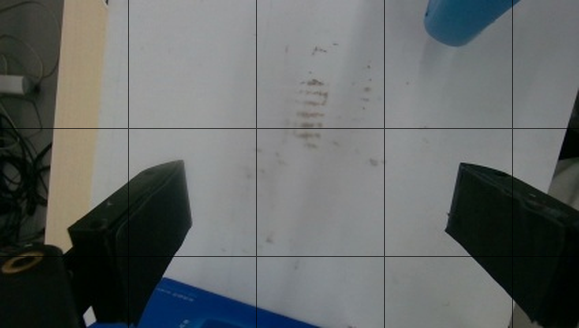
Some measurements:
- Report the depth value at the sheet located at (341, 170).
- 31.5 cm
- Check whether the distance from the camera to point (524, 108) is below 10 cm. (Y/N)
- N
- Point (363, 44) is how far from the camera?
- 30.2 cm
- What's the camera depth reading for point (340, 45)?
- 30.6 cm
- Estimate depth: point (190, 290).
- 35.0 cm
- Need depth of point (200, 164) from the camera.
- 34.7 cm
